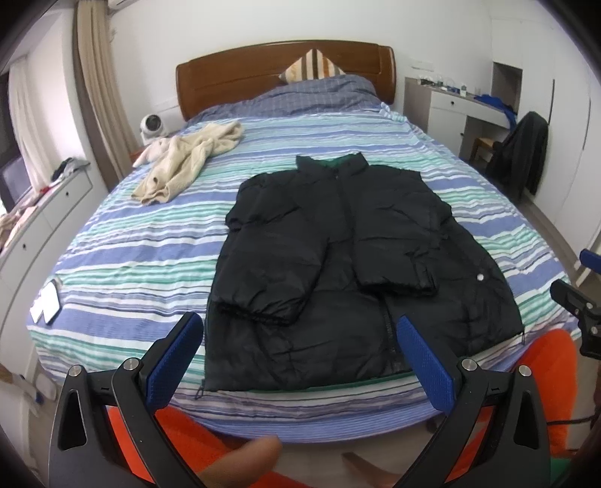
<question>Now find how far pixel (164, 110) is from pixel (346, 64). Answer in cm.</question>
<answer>162.3</answer>
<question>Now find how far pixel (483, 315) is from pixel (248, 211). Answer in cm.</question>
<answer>44.6</answer>
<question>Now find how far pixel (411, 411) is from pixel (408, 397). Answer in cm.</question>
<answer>4.4</answer>
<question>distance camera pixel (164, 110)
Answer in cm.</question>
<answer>156.4</answer>
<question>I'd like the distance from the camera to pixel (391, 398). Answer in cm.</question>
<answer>25.3</answer>
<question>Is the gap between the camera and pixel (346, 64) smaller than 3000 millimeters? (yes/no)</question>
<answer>yes</answer>
